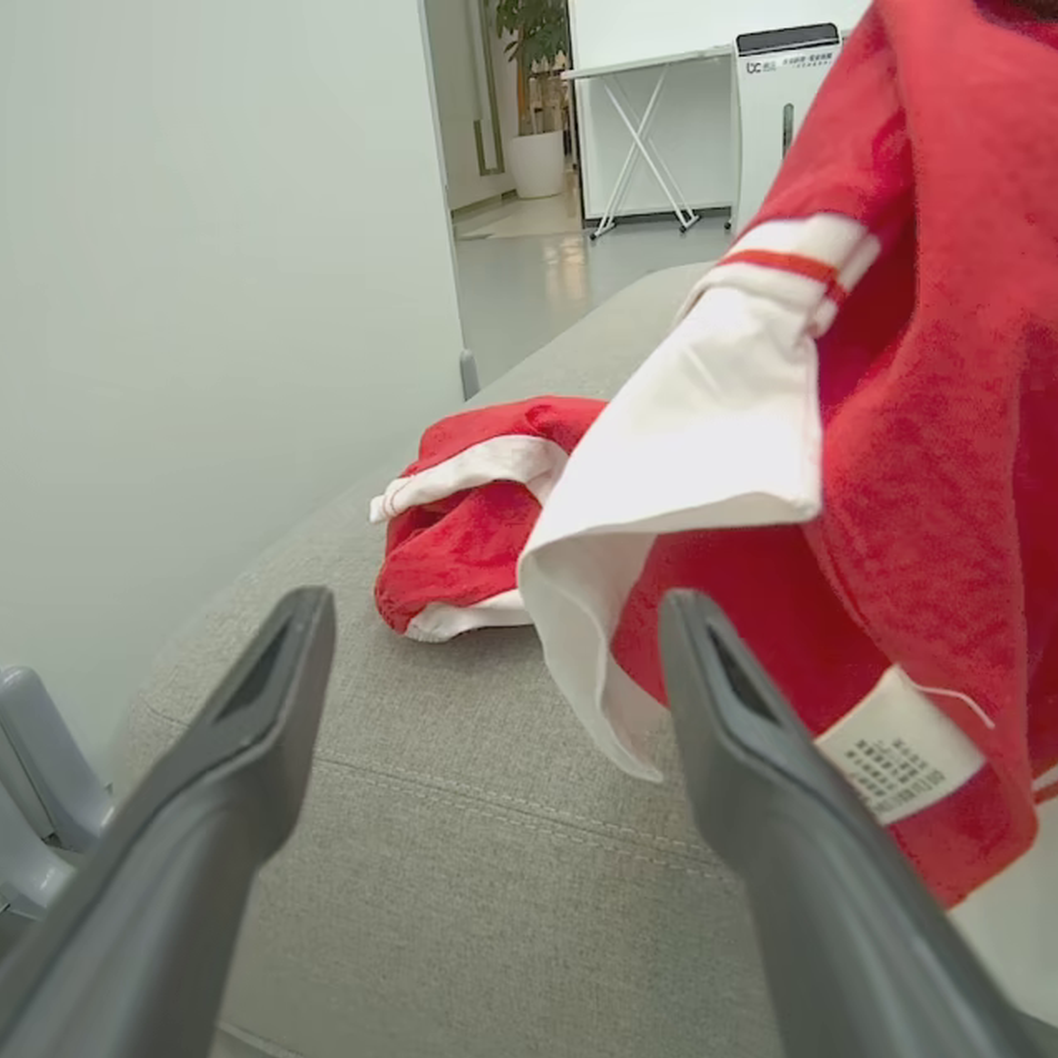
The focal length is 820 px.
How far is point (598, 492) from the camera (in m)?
0.161
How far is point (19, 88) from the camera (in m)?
0.621
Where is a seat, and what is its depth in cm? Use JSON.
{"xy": [440, 866], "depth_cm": 34.1}
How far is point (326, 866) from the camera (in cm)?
36.9
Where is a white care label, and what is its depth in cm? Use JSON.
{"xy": [896, 756], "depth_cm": 14.9}
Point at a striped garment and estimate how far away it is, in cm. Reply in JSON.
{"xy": [1038, 414], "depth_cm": 13.6}
